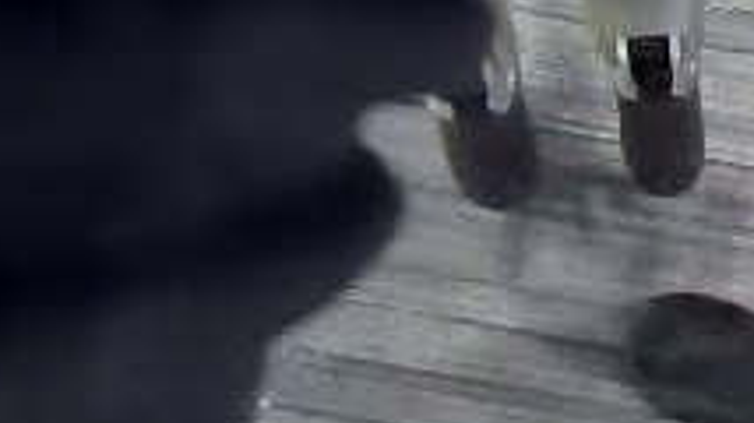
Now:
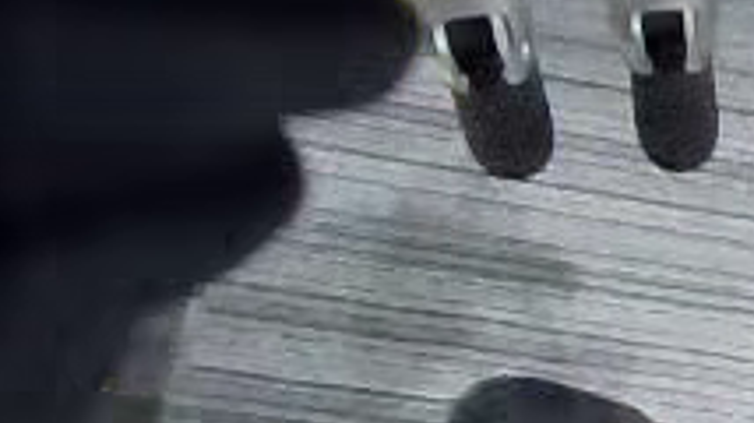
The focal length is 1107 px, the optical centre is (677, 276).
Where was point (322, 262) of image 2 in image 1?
out of view
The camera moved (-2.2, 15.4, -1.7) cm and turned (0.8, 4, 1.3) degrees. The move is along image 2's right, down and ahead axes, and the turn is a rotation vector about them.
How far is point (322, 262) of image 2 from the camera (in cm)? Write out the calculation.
In image 1: out of view, so can't triangulate
Depth by eye ≈ 54.9 cm
